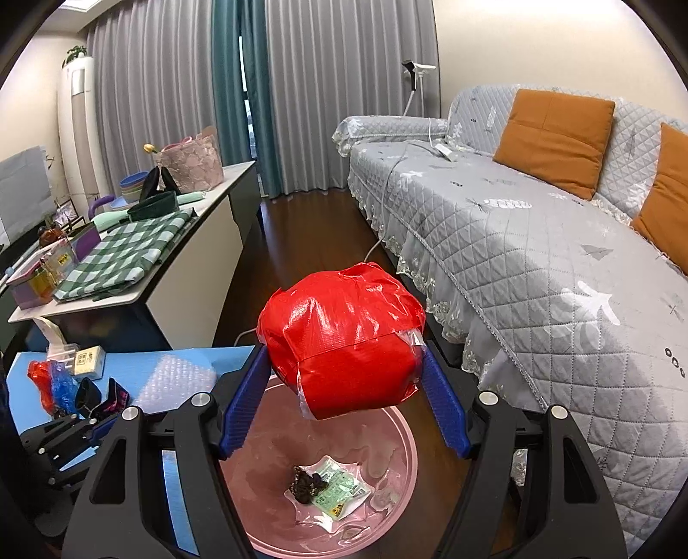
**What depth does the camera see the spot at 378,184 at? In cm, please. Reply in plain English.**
The depth of the spot at 378,184 is 91.2 cm.

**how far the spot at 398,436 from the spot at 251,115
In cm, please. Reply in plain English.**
The direct distance between the spot at 398,436 and the spot at 251,115 works out to 210.9 cm.

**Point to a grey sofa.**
537,258

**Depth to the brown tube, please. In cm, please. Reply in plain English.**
I don't see any brown tube in this image.

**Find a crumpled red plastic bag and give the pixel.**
344,335

